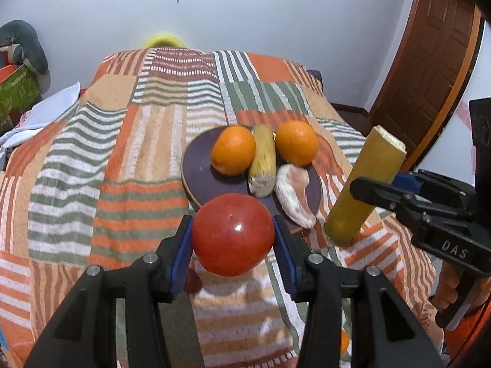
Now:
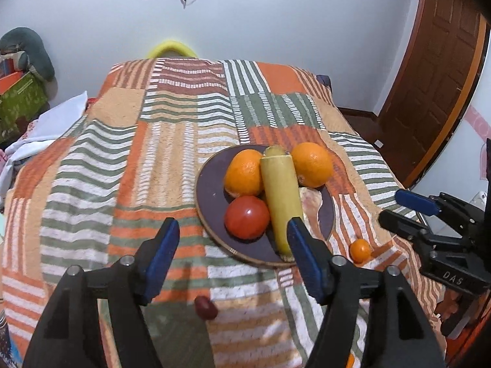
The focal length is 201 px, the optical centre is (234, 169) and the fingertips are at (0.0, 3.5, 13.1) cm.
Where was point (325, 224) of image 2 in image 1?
[313, 201]
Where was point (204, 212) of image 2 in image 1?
[190, 185]
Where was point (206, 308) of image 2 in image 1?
[189, 280]
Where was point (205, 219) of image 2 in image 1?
[191, 191]
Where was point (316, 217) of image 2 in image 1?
[303, 192]
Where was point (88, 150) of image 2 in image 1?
[80, 129]
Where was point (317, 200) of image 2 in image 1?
[304, 177]
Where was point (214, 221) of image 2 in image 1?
[200, 194]
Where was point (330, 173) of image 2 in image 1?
[317, 152]
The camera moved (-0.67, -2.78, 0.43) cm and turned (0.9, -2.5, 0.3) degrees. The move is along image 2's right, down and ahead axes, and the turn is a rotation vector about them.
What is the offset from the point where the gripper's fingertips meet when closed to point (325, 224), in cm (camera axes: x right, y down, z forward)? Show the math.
Match in image 1: (313, 201)
Lens distortion: too large to triangulate
Depth ≈ 23.6 cm
Right of the camera ≈ 11.9 cm
Down from the camera ≈ 7.3 cm
From the fingertips = (right, down, depth) − fingertips = (11.9, 7.3, 23.6) − (0.0, 3.5, 13.1) = (11.9, 3.8, 10.5) cm
If I closed now, would that point be between the fingertips? no
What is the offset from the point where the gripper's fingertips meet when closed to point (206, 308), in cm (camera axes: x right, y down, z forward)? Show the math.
Match in image 1: (189, 280)
Lens distortion: too large to triangulate
Depth ≈ 15.4 cm
Right of the camera ≈ -2.7 cm
Down from the camera ≈ 13.0 cm
From the fingertips = (right, down, depth) − fingertips = (-2.7, 13.0, 15.4) − (0.0, 3.5, 13.1) = (-2.7, 9.5, 2.3) cm
If I closed now, would that point be between the fingertips? no
